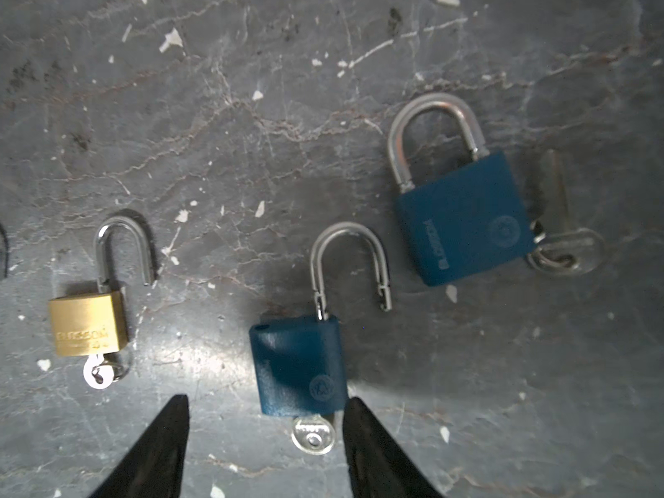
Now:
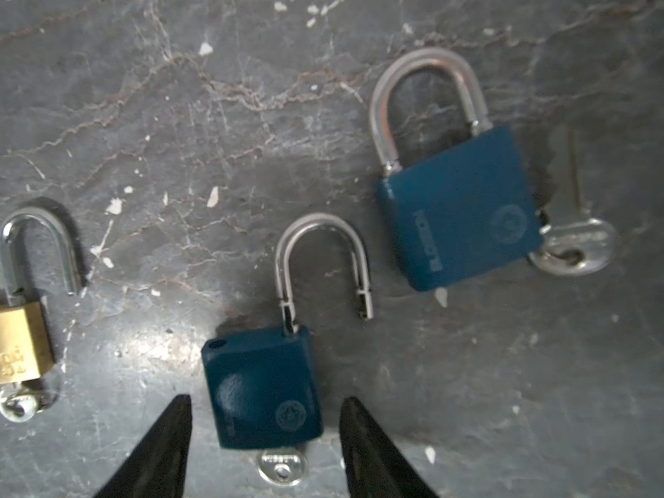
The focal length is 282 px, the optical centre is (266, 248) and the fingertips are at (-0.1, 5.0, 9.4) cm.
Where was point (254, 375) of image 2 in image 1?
[291, 355]
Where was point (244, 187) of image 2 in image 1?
[285, 201]
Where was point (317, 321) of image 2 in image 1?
[344, 312]
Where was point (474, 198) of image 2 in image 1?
[475, 210]
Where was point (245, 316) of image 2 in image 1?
[284, 306]
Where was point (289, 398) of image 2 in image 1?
[320, 373]
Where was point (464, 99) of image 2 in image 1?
[466, 132]
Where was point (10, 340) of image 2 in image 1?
[99, 320]
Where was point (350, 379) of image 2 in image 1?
[373, 363]
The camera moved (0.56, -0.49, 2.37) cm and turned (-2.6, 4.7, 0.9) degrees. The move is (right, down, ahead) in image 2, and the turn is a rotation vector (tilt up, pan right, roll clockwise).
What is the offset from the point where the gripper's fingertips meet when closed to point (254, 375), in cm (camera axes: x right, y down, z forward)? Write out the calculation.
Same point in image 1: (291, 355)
Lens distortion: small
With the camera's turn undone = (291, 355) rotated by (2.6, -4.7, -0.9) degrees = (269, 340)
Parallax in y = 340 - 375 = -35 px
Pixels from centre = 340 - 248 = 92 px
Depth = (focal length * move down - pixels from centre * move ahead) / parallax = (282 * (-0.49) - 92 * 2.37) / (-35) = (-138.18 - 218.04) / (-35) = -356.22 / (-35) = 10.2 cm
Right of the camera ≈ -0.4 cm
Down from the camera ≈ 4.3 cm
Offset = (right, down, depth) - fingertips = (-0.4, 4.3, 10.2) - (-0.1, 5.0, 9.4) = (-0.3, -0.7, 0.8) cm
Would the fingertips close on that exact spot? maybe
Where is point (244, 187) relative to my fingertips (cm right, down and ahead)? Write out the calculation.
Same point in image 1: (285, 201)
Lens distortion: small
With the camera's turn undone = (285, 201) rotated by (2.6, -4.7, -0.9) degrees = (261, 188)
Parallax in x = 261 - 244 = 17 px
Pixels from centre = 261 - 266 = -5 px
Depth = (focal length * move right - pixels from centre * move ahead) / parallax = (282 * 0.56 - (-5) * 2.37) / 17 = (157.92 - (-11.85)) / 17 = 169.77 / 17 = 10.0 cm
Right of the camera ≈ -0.8 cm
Down from the camera ≈ -2.0 cm
Offset = (right, down, depth) - fingertips = (-0.8, -2.0, 10.0) - (-0.1, 5.0, 9.4) = (-0.7, -7.0, 0.6) cm
Would the fingertips close on that exact spot? no
